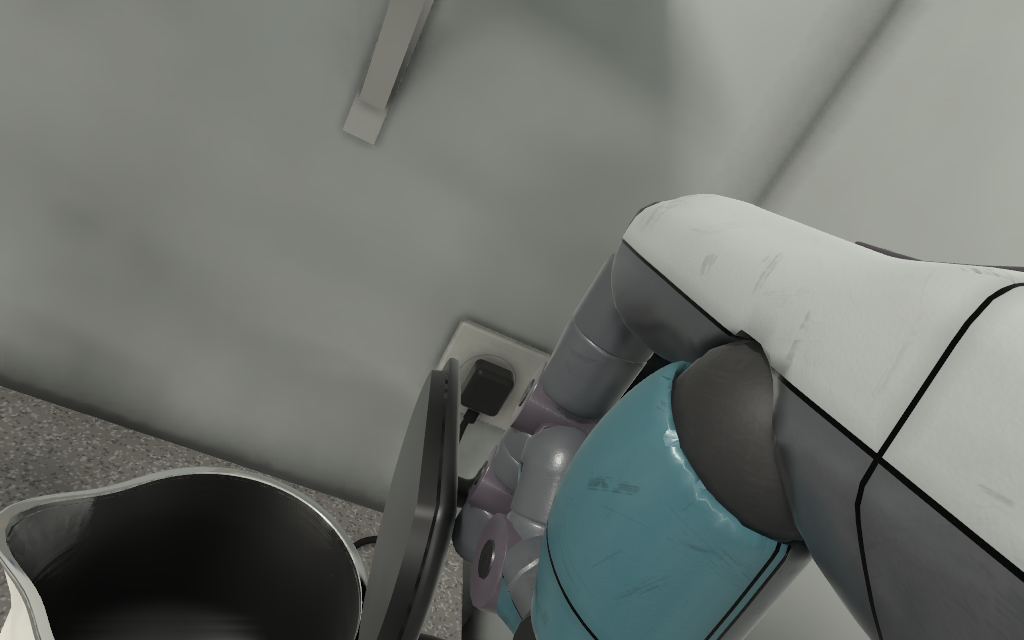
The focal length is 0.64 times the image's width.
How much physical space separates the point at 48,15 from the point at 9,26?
0.090 ft

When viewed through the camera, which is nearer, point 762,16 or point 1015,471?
point 1015,471

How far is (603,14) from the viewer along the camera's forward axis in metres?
0.444

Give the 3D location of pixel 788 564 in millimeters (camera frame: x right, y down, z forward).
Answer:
(39, 35, 94)

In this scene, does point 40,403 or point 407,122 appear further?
point 40,403

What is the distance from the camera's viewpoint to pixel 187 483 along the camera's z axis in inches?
11.59

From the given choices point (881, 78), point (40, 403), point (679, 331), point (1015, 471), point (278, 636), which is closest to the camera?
point (1015, 471)

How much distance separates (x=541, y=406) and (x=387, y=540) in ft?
0.334

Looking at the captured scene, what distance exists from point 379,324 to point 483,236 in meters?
0.115

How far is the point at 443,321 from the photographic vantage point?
54.6 centimetres

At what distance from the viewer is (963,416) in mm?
68

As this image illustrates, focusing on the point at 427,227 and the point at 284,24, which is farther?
the point at 427,227

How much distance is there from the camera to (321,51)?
446 millimetres

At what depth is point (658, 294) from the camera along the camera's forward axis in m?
0.127

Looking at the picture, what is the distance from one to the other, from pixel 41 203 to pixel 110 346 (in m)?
0.122

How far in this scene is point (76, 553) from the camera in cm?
27.5

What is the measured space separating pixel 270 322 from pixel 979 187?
0.481 m

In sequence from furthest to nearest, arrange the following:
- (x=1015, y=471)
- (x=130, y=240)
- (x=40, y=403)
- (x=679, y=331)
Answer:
(x=40, y=403) > (x=130, y=240) > (x=679, y=331) > (x=1015, y=471)

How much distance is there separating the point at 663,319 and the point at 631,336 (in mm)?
38

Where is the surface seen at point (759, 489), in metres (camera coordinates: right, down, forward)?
(0.033, 0.023, 0.089)

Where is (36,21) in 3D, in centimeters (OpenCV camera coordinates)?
(-30.8, -19.3, 43.0)

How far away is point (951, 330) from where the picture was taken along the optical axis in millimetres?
74

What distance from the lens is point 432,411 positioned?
23.4cm
